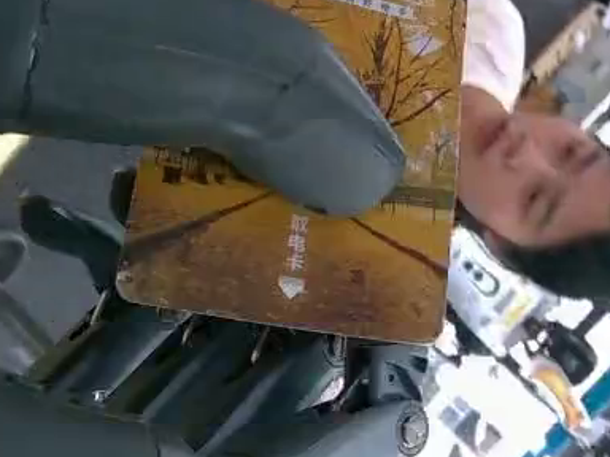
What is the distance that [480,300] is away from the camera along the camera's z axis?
6.638 feet

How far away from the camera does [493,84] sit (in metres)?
0.859

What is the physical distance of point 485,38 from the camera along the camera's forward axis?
0.869 m

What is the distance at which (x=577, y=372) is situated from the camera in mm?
2078

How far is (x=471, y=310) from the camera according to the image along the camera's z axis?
2035 mm

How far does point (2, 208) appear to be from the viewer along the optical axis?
2065 mm

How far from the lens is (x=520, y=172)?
0.729 metres

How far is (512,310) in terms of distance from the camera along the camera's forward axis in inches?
78.30
